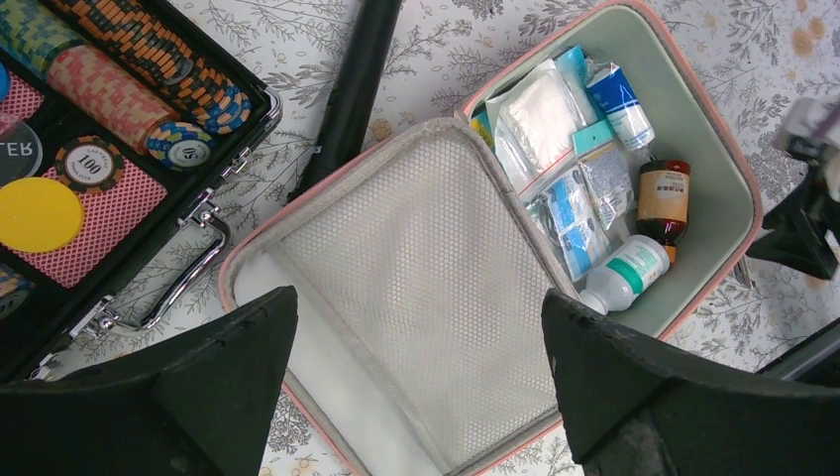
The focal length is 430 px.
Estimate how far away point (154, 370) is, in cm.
7.5
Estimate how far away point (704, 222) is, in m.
0.426
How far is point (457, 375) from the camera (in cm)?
32.6
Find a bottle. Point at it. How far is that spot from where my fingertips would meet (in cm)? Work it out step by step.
Where the fingertips would meet: at (415, 296), depth ~ 14.9 cm
Bottle: at (628, 272), depth ~ 38.3 cm
Ahead = object depth - fingertip depth = 38.3 - 14.9 = 23.4 cm
Right of the fingertips ~ 18.8 cm
Down from the fingertips ~ 0.8 cm
Distance = sqrt(ahead**2 + right**2 + down**2) = sqrt(23.4**2 + 18.8**2 + 0.8**2) = 30.0 cm
